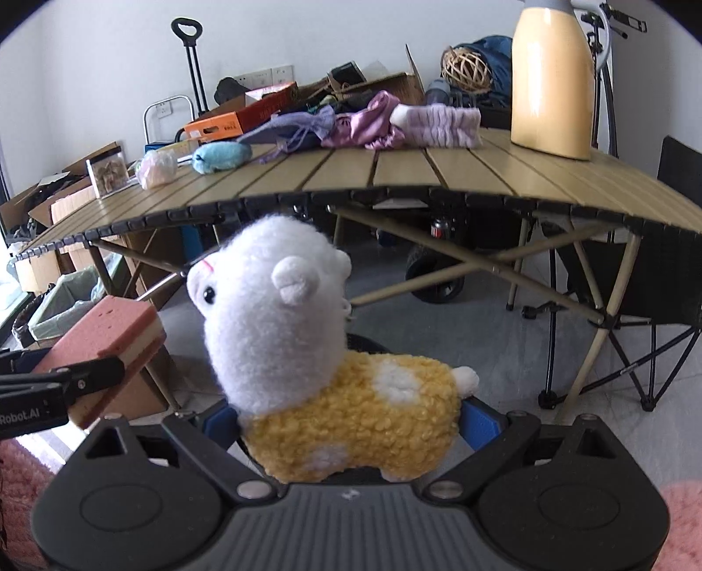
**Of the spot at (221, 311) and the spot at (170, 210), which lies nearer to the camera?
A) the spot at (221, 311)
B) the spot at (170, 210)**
A)

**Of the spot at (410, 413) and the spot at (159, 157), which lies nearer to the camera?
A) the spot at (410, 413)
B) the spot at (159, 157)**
A)

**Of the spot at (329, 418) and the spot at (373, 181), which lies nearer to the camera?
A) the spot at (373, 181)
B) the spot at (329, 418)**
B)

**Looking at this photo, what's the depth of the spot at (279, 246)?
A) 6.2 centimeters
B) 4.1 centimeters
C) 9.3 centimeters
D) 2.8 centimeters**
C)

